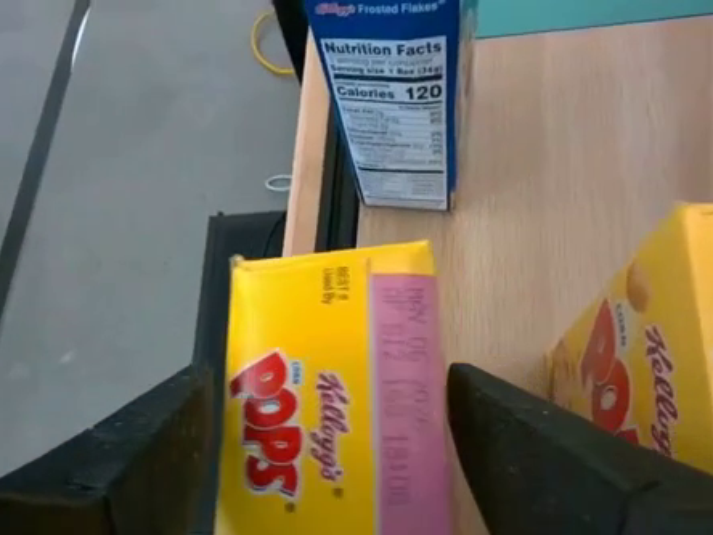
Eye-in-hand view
<question>Distance of the blue cereal box at (x=395, y=45) from the gripper fingertips in centimeters? Roughly is fine.</question>
<answer>The blue cereal box at (x=395, y=45) lies roughly 10 cm from the fingertips.</answer>
<question>What's the range from the camera to the yellow box at (x=334, y=466) in centimeters? Roughly is fine.</question>
<answer>In camera coordinates, the yellow box at (x=334, y=466) has a depth of 9 cm.</answer>
